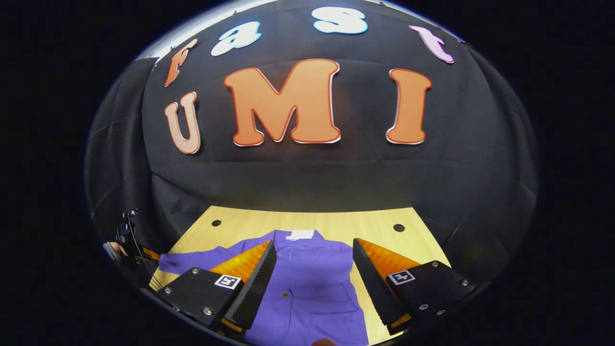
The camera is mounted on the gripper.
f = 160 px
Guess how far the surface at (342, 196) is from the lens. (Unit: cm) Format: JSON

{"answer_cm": 61.3}

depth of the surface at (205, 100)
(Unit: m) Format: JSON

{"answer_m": 0.395}

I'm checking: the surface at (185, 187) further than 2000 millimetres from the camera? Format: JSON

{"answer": false}

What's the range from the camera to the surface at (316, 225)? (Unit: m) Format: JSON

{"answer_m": 0.622}

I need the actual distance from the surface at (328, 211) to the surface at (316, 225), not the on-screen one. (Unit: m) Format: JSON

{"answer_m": 0.099}

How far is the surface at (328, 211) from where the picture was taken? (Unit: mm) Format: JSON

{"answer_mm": 683}

